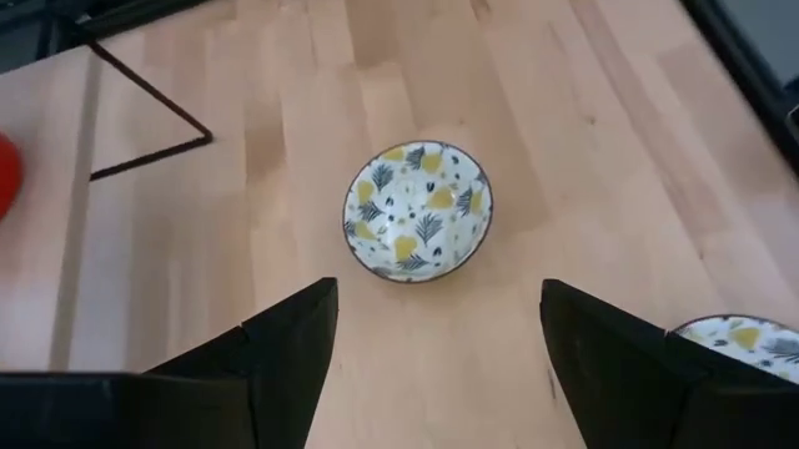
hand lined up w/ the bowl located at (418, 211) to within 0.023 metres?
No
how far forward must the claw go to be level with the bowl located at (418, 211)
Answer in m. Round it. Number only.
0.25
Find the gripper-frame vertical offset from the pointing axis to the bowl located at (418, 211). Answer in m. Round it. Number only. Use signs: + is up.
-0.06
